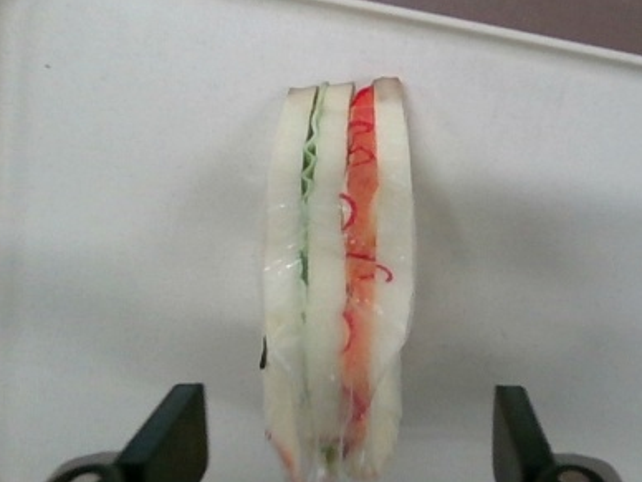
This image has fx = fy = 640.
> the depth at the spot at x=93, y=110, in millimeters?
268
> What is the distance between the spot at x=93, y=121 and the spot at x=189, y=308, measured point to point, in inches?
3
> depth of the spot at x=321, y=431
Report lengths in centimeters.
19
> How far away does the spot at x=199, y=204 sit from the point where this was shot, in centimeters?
27
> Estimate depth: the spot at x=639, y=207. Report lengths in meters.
0.25
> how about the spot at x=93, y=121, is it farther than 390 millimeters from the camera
No
